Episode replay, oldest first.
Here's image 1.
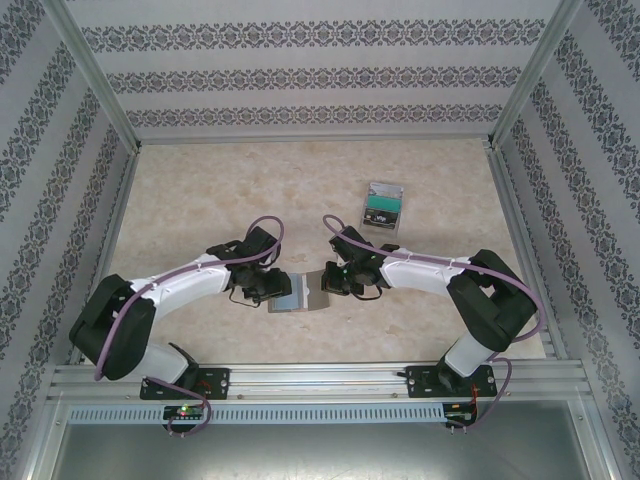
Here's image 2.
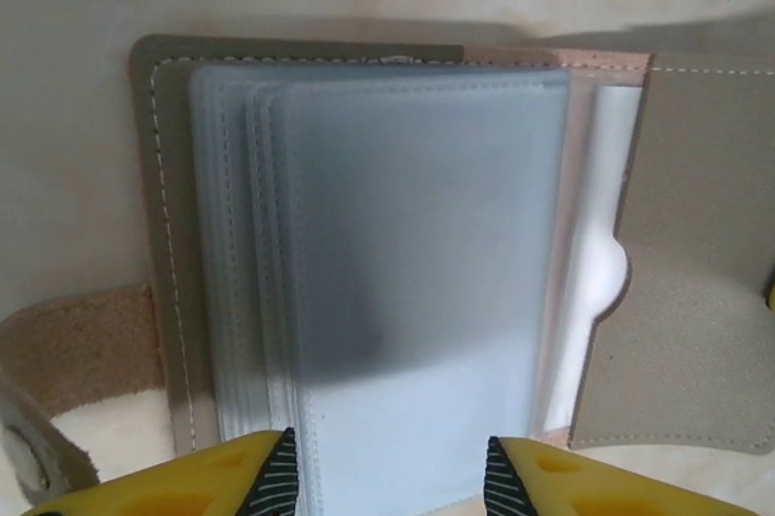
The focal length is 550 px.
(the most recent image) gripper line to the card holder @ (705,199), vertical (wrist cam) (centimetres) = 2.8 up
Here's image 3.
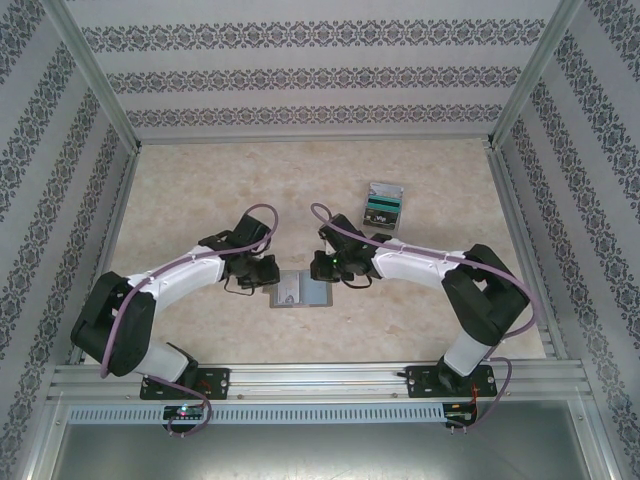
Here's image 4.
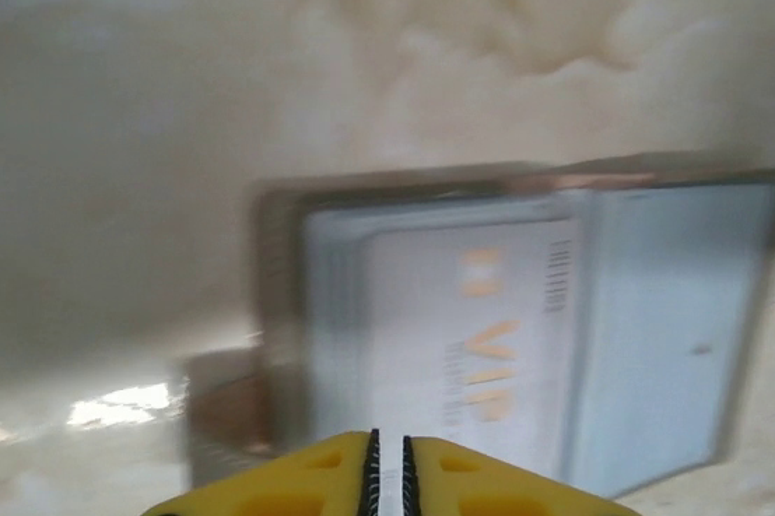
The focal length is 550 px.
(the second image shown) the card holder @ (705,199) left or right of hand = right
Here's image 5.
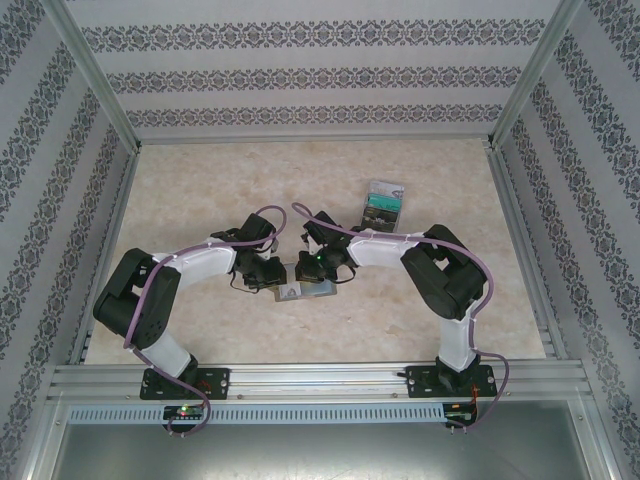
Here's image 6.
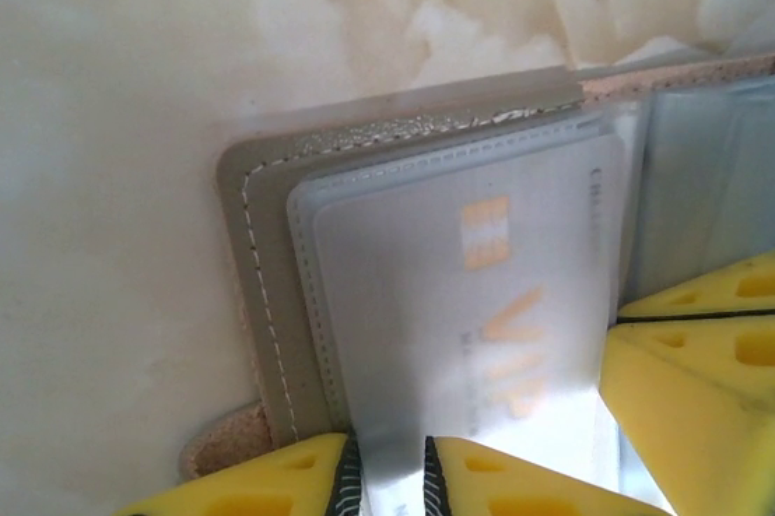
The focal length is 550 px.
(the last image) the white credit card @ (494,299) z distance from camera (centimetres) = 9.1
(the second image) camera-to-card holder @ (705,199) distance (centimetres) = 12.9
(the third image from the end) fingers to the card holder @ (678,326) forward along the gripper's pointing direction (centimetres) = 6.6
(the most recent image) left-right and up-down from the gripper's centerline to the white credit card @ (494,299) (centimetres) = 1.7 to the right, 2.6 up
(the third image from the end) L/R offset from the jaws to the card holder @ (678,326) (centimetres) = 8.3 to the right
